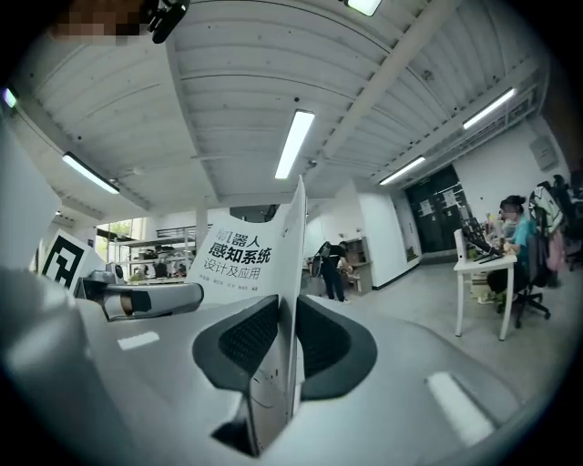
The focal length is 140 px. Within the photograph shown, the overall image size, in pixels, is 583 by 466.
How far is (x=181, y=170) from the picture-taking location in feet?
6.867

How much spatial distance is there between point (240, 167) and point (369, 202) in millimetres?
3362

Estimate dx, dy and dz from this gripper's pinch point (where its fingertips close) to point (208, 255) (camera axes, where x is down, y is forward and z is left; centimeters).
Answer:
(-1.9, 5.3, 9.3)

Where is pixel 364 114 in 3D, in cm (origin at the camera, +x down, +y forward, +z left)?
(-152.9, 137.9, -103.8)

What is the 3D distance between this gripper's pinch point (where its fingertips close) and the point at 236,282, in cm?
6.8

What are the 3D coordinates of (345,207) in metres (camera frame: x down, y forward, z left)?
(-0.620, 3.777, -1.693)

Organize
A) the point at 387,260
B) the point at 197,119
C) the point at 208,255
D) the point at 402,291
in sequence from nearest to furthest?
the point at 208,255 → the point at 197,119 → the point at 402,291 → the point at 387,260

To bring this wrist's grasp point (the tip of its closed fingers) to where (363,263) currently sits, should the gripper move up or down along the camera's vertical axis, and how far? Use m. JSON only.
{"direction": "down", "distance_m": 0.800}

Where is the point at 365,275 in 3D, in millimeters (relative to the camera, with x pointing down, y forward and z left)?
(1156, 3022, -1932)

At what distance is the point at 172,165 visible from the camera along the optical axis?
6.169 ft

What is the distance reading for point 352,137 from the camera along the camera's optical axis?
82.04 inches

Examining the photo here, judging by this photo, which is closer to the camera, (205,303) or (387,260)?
(205,303)

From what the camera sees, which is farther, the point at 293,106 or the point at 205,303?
the point at 293,106

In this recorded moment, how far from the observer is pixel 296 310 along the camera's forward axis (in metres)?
0.095

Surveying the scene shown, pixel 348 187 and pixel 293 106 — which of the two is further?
pixel 348 187

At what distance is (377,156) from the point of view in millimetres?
2636

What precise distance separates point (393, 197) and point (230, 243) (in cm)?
540.7

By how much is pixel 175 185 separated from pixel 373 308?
465.5 cm

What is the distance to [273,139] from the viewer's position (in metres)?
1.968

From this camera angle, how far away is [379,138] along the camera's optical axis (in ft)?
6.857

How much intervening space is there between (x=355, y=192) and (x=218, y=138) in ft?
11.055

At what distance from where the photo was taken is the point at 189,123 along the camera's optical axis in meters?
1.236

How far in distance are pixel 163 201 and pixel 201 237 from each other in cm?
149.4

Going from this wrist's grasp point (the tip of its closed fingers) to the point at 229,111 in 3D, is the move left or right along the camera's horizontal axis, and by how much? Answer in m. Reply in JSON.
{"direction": "left", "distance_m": 0.718}

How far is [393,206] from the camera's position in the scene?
373.6 cm

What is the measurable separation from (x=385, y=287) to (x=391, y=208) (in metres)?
2.369

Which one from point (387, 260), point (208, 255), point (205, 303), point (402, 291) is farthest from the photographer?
point (387, 260)
